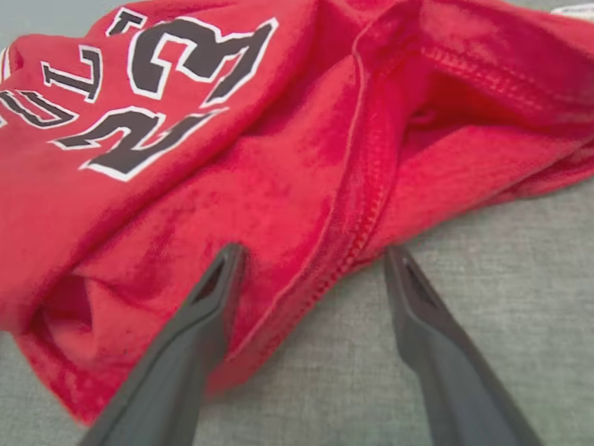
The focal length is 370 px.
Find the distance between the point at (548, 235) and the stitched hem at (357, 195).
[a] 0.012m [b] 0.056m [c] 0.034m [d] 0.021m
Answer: [b] 0.056m
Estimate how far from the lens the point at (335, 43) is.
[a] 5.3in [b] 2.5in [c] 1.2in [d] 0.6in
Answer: [a] 5.3in
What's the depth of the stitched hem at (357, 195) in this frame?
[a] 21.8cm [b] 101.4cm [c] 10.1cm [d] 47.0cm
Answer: [c] 10.1cm
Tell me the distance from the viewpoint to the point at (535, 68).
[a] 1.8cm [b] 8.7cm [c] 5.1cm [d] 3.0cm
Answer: [b] 8.7cm
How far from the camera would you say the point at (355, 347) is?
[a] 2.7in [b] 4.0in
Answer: [b] 4.0in
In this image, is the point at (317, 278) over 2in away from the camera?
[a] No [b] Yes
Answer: [b] Yes
